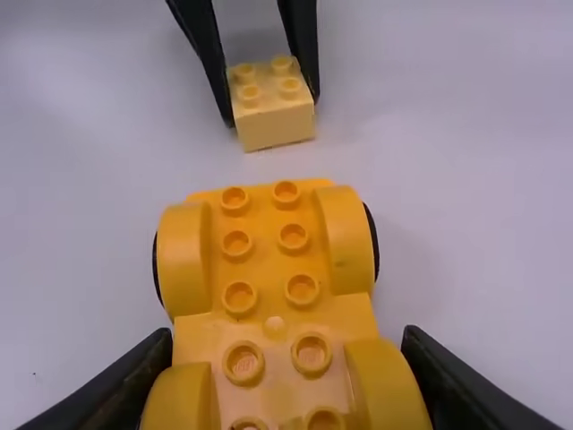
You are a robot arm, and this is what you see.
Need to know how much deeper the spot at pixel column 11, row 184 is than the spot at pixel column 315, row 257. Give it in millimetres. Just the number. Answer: 56
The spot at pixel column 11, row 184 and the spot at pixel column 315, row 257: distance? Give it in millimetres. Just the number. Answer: 144
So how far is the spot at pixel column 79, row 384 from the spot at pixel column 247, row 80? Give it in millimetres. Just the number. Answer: 124
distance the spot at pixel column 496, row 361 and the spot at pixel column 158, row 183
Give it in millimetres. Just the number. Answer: 136
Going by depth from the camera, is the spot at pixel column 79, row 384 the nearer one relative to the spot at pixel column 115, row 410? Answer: no
